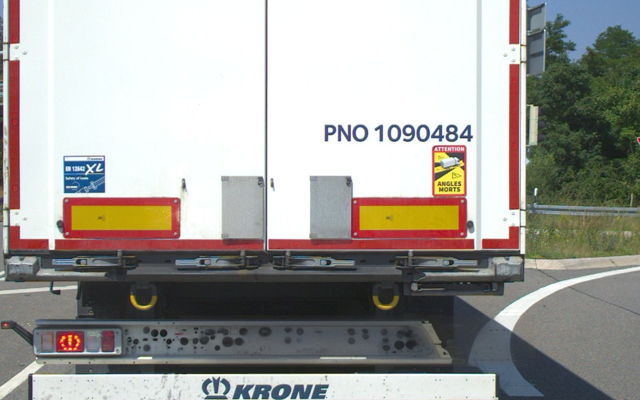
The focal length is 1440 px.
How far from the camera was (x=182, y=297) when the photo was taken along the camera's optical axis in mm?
8989

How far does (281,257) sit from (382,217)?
0.53 meters

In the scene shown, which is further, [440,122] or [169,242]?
[440,122]

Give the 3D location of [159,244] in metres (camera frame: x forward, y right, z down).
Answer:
(6.97, -0.78, 0.21)

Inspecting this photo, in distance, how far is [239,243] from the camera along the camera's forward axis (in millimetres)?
7285

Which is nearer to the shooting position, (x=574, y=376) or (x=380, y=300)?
(x=380, y=300)

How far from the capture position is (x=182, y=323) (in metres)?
9.50

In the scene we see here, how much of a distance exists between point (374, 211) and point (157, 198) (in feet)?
3.70

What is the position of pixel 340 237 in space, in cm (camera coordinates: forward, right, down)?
(729, 10, 19)

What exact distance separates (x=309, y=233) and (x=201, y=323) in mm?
2418

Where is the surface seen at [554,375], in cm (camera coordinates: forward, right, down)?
(1142, 186, 139)

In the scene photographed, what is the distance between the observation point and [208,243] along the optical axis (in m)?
7.38

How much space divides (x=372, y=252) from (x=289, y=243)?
1.82ft

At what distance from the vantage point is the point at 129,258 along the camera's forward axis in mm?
7050

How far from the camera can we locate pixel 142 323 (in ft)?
29.0

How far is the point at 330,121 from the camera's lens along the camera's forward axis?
23.6 ft

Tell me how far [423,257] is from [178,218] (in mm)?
1202

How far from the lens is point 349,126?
7.20 metres

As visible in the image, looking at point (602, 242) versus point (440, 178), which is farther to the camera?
point (602, 242)

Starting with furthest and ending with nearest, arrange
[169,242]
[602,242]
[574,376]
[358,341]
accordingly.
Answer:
[602,242], [574,376], [358,341], [169,242]

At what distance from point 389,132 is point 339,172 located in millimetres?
337

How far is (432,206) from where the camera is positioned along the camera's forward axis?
7.05 m

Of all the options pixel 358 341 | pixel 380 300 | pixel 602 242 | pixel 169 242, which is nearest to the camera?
pixel 169 242
